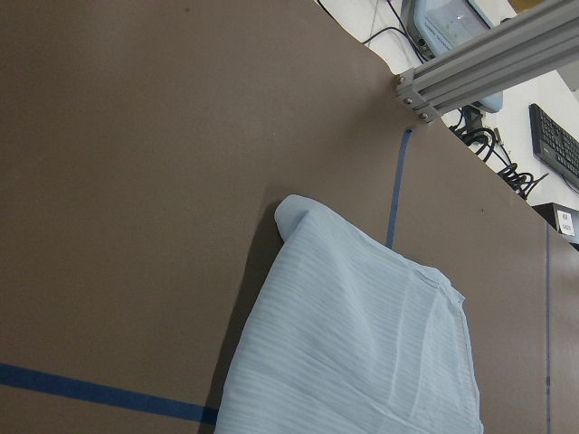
range to pixel column 246, row 155	0.351 m.
estimated depth of pixel column 459, row 203	0.557 m.
measured depth of pixel column 202, row 373	0.292 m.
